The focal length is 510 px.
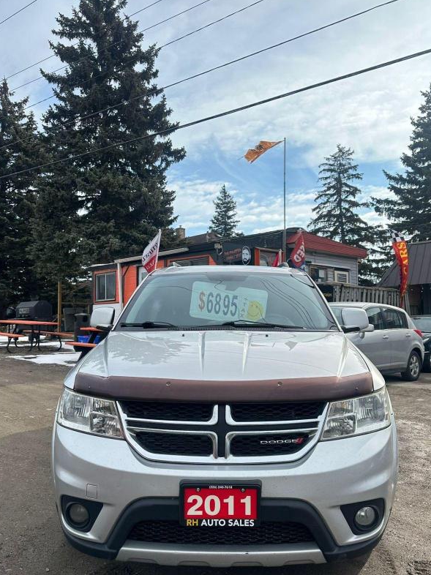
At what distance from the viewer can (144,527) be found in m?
2.25

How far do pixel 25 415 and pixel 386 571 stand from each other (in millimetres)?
5188

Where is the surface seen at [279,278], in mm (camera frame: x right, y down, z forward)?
(526, -75, 4177)

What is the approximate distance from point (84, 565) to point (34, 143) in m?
32.6

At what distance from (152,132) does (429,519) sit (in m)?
29.6

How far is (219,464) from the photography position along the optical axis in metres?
2.22

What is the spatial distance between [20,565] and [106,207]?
26523 millimetres

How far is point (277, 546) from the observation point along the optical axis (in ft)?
7.17

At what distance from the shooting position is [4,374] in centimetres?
1087

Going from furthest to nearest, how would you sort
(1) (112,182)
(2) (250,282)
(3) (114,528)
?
(1) (112,182) > (2) (250,282) > (3) (114,528)

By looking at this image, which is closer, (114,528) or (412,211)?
(114,528)

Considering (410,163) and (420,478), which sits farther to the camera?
(410,163)

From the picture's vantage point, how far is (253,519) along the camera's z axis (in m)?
2.15

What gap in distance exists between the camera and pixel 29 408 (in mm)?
7112

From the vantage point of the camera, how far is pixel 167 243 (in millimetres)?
29197

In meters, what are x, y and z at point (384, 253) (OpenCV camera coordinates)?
(14.56, -2.93, 43.79)

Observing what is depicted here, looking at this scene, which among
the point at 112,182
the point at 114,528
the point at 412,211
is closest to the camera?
the point at 114,528

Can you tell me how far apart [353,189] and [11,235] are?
30.0 meters

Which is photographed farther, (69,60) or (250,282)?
(69,60)

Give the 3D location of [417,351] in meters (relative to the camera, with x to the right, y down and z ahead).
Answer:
(4.35, 1.38, 10.95)

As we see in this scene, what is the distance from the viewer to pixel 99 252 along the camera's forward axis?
27097 mm

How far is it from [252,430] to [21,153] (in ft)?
112

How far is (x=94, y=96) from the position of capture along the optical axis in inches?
1163
